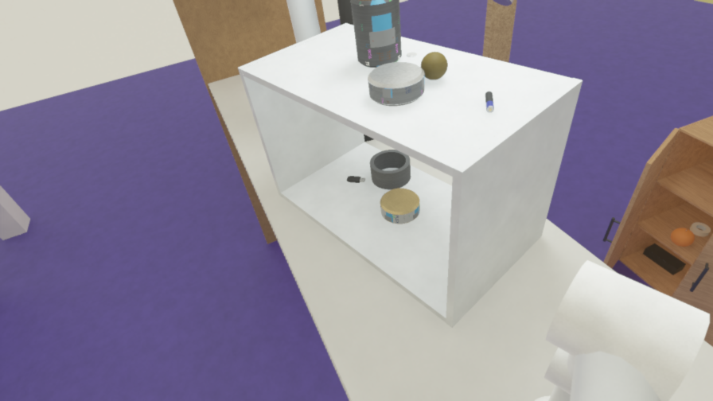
Prompt: which one closer to camera, the can at (x=399, y=205) or the battery at (x=489, y=102)? Return JSON.
Response: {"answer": "battery"}

Prompt: How far off is point (x=497, y=149) from whoever took this picture (millimetres)? Roughly is fine. Return JSON.
Response: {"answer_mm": 495}

Prompt: Tell me how far into the scene point (x=409, y=248) sits, measured from the camera. [millimetres] Roughly is fine. Return JSON.
Response: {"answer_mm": 798}

Prompt: For this image, is point (x=625, y=339) less than 120 mm away from the camera? Return JSON.
Response: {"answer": false}

Prompt: Depth to point (x=200, y=255), please. [millimetres] Roughly is fine. Return JSON.
Response: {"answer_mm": 2192}

Prompt: From where the camera is, is point (x=189, y=272) the more distant one compared to point (x=317, y=145)? Return JSON.
Response: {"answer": true}

